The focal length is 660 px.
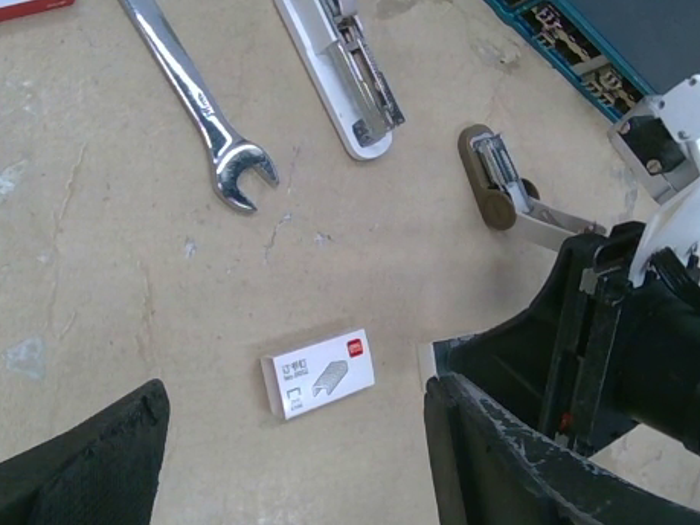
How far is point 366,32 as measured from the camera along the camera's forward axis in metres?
0.379

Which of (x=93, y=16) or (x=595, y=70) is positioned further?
(x=595, y=70)

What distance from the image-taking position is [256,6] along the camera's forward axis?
1.119 ft

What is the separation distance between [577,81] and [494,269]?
0.160m

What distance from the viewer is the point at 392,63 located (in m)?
0.387

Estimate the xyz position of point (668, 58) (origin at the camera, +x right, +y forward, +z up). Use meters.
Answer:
(0.226, 0.469, 0.144)

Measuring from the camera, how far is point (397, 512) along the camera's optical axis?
0.358 meters

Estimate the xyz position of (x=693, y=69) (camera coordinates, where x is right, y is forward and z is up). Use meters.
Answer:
(0.252, 0.484, 0.141)

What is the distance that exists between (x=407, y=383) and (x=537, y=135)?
0.652 ft

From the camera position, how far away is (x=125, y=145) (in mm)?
297

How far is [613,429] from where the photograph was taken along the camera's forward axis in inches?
11.48

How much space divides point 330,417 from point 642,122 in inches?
7.96

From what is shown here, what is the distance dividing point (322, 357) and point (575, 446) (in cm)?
12.3

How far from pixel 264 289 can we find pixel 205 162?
0.068 m

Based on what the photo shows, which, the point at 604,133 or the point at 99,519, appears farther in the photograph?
the point at 604,133

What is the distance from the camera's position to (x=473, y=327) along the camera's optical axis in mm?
402

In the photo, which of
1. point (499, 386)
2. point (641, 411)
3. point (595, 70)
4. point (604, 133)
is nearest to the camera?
point (641, 411)

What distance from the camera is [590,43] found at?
435 millimetres

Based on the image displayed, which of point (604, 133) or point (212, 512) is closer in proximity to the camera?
point (212, 512)

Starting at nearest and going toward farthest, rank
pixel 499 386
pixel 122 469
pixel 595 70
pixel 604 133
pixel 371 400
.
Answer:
pixel 122 469
pixel 499 386
pixel 371 400
pixel 595 70
pixel 604 133

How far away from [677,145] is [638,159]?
0.015 m

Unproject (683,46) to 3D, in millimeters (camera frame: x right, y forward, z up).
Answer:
(243, 480, 157)

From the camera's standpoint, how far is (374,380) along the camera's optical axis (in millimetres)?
340
